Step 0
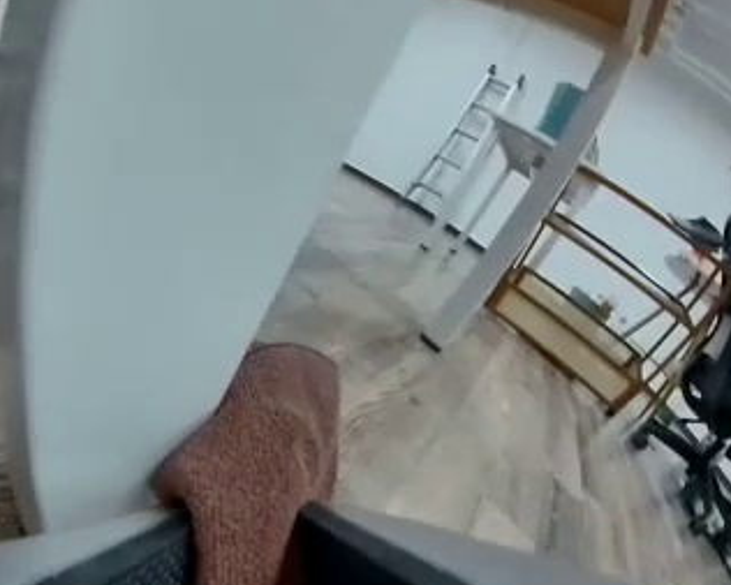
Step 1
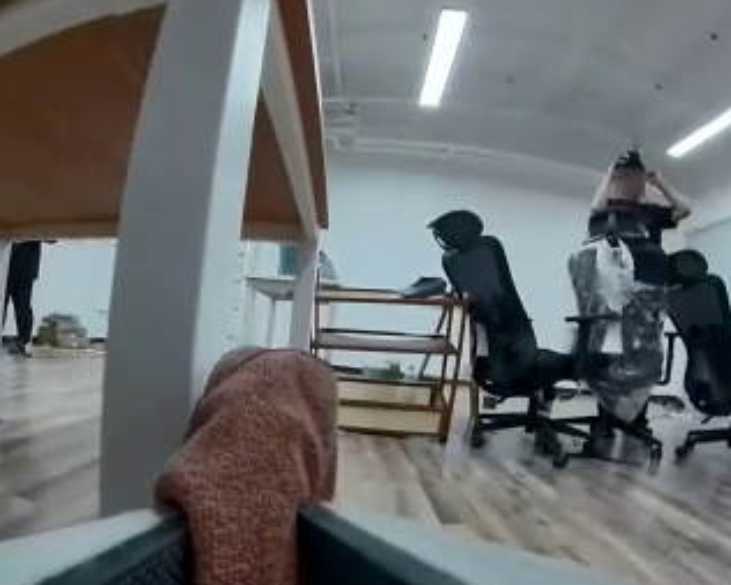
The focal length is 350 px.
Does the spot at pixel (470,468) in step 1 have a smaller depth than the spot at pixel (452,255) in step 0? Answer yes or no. yes
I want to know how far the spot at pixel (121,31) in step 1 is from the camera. 25.2 cm
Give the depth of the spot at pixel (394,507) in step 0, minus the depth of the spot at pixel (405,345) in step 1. -128.1 cm
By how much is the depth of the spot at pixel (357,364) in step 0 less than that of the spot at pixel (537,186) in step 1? 413.8 cm
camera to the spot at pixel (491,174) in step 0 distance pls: 378.3 cm
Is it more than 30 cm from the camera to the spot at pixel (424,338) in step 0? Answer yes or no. yes
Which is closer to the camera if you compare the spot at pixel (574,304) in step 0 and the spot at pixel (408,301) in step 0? the spot at pixel (408,301) in step 0
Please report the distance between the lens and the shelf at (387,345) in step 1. 155.7 cm
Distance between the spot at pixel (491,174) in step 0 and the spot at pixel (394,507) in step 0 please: 399.3 cm
